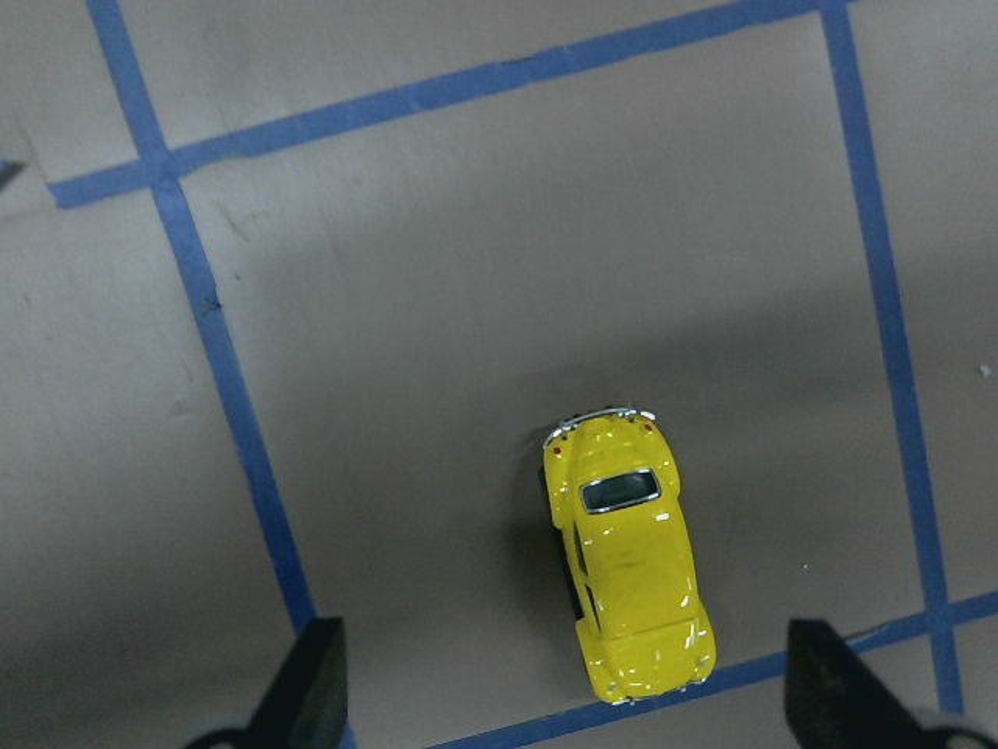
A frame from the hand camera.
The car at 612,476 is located 0.091 meters from the end effector's fingertips.
